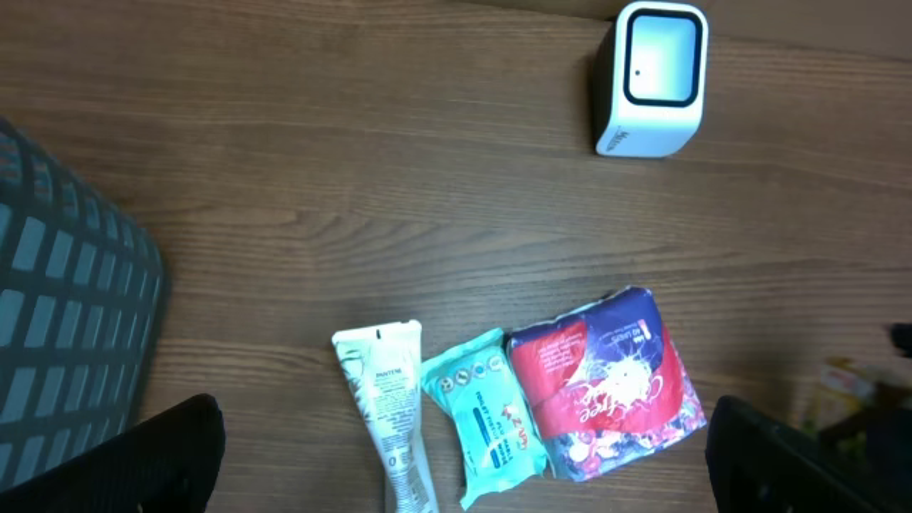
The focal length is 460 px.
The scene depth at the tube @ [378, 349] is 371 millimeters.
The grey plastic basket @ [83, 284] sits 293 millimeters from the gripper's fingertips.
The teal packet @ [470, 384] sits 298 millimeters from the gripper's fingertips.
Lining my fingers up with the tube @ [378, 349] takes a sideways move of 64 millimeters to the left.
